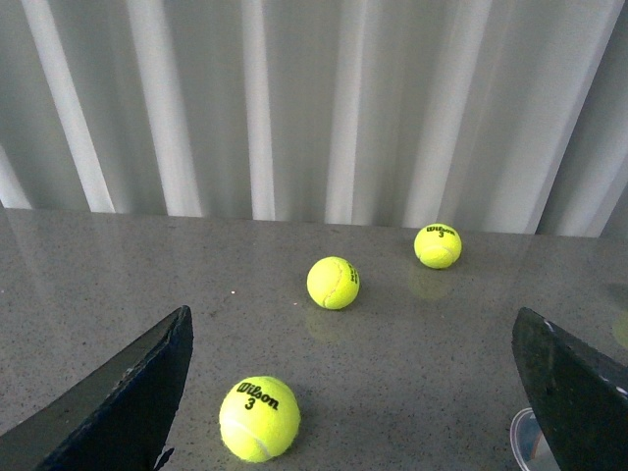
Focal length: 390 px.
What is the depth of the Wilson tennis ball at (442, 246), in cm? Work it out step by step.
Physical span ≈ 6.8 cm
Edge pixels: (414, 246), (461, 246)
Apparent span = 461 − 414 = 47 px
Depth = focal length × physical span ÷ apparent span = 390 × 6.8 ÷ 47 = 56.4 cm
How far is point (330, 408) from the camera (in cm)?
38.5
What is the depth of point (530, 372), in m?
0.092
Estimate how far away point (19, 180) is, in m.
0.681
